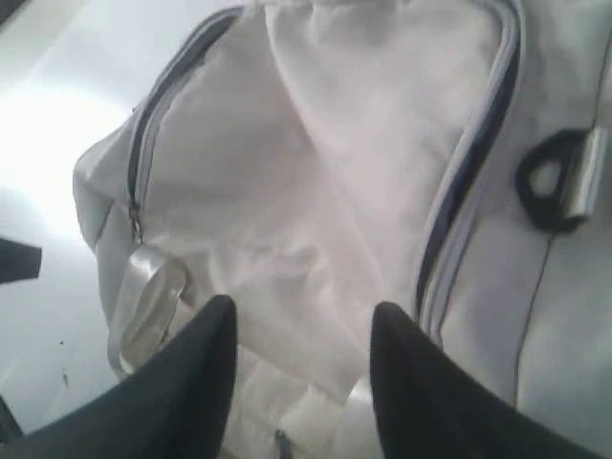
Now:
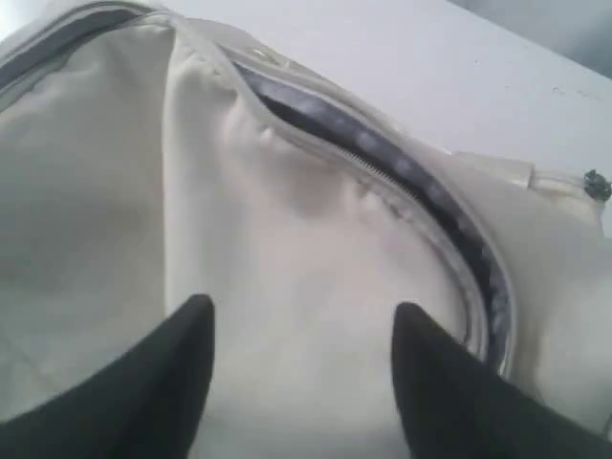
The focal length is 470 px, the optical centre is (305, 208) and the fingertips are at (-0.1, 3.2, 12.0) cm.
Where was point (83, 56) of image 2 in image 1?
[212, 52]
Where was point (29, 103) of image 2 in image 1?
[189, 85]
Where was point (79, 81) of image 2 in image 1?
[214, 64]
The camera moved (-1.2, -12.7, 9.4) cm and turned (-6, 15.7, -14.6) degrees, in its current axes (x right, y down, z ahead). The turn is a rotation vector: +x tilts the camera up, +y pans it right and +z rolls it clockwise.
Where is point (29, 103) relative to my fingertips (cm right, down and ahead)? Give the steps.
Match in image 1: (189, 85)
Lens distortion: small
Corrected for the turn = (189, 85) rotated by (6, -15.7, 14.6) degrees = (81, -33)
Disparity in y = -33 - 103 = -136 px
Pixels from centre = -33 - 208 = -241 px
Depth = (focal length · move down - pixels from centre · move ahead) / disparity = (470 · (-12.7) - (-241) · 9.4) / (-136) = (-5969 - (-2265.4)) / (-136) = -3703.6 / (-136) = 27.2 cm
Right of the camera ≈ -15.8 cm
Down from the camera ≈ -6.0 cm
Offset = (right, down, depth) - fingertips = (-15.8, -6.0, 27.2) - (-0.1, 3.2, 12.0) = (-15.7, -9.2, 15.2) cm
Is that point where the fingertips would close? no
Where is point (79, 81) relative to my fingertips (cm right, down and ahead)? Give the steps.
Match in image 1: (214, 64)
Lens distortion: small
Corrected for the turn = (214, 64) rotated by (6, -15.7, 14.6) degrees = (117, -46)
Disparity in y = -46 - 81 = -127 px
Pixels from centre = -46 - 208 = -254 px
Depth = (focal length · move down - pixels from centre · move ahead) / disparity = (470 · (-12.7) - (-254) · 9.4) / (-127) = (-5969 - (-2387.6)) / (-127) = -3581.4 / (-127) = 28.2 cm
Right of the camera ≈ -13.4 cm
Down from the camera ≈ -7.5 cm
Offset = (right, down, depth) - fingertips = (-13.4, -7.5, 28.2) - (-0.1, 3.2, 12.0) = (-13.3, -10.7, 16.2) cm
Is that point where the fingertips would close? no
